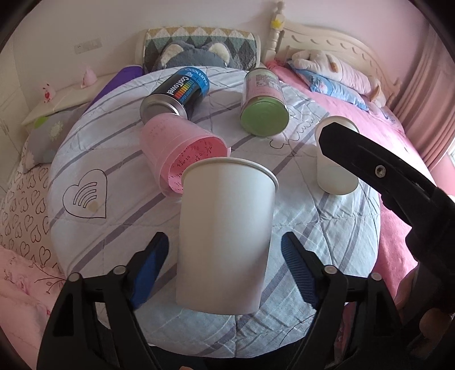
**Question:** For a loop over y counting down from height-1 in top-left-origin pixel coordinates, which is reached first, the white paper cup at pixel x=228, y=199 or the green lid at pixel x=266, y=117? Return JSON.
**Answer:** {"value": "the white paper cup"}

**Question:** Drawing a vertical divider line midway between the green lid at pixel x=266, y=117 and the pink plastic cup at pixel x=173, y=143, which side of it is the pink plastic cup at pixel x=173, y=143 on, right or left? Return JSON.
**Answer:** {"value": "left"}

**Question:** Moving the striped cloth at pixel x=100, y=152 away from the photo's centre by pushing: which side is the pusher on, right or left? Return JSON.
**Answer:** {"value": "right"}

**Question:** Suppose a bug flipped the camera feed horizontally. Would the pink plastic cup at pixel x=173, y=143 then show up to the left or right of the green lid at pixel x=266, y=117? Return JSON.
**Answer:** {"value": "right"}

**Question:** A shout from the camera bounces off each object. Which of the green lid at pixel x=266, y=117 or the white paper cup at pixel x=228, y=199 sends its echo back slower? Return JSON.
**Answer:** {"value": "the green lid"}

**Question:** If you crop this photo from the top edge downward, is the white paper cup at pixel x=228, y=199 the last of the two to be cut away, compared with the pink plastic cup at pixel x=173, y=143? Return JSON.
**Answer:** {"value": "yes"}

